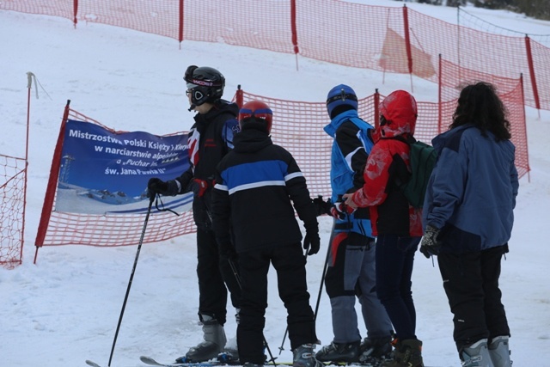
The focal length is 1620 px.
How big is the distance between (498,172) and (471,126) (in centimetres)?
31

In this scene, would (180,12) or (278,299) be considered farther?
(180,12)

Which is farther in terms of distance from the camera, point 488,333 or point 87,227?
point 87,227

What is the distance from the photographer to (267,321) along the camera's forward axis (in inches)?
537

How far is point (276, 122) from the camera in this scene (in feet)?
72.7

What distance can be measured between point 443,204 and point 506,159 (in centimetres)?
63

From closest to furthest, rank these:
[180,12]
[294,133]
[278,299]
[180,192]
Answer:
[180,192] → [278,299] → [294,133] → [180,12]

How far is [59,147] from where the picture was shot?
14.5 metres

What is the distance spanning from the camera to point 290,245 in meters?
10.1

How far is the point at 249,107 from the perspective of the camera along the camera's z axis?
10.4 metres

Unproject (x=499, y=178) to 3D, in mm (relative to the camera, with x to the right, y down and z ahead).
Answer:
(1311, -30, 9445)

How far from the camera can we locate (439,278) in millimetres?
16359

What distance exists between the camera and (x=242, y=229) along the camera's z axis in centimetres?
1017

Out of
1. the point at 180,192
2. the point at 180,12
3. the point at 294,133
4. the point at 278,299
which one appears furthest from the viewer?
the point at 180,12

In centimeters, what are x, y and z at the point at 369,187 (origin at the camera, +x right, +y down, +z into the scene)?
(58, 3, 1001)

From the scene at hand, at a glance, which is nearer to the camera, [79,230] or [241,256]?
[241,256]

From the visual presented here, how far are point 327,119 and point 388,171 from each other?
12.9 meters

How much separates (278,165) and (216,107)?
174cm

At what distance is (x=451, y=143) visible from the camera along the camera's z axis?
368 inches

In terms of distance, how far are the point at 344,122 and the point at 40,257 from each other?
460 centimetres

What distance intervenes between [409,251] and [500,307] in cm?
83

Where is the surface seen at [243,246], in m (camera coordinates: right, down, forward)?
(-0.20, 0.39, 10.19)

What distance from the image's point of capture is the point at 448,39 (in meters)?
40.4
